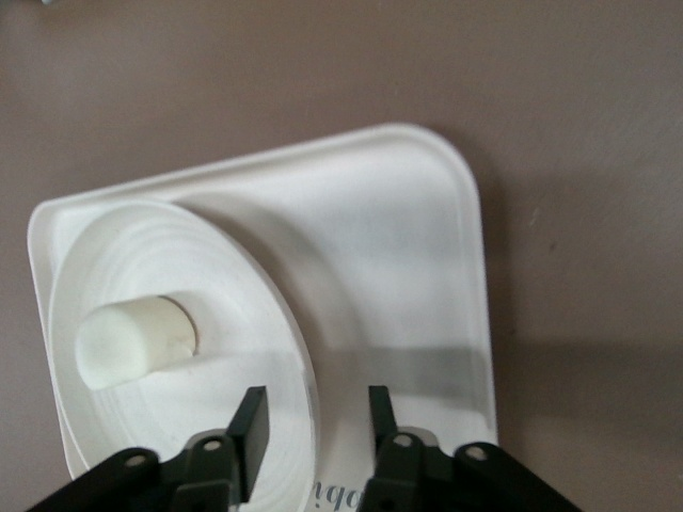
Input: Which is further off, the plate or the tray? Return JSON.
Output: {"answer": "plate"}
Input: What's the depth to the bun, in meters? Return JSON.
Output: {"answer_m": 0.207}
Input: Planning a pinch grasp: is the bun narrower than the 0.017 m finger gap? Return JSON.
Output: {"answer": false}
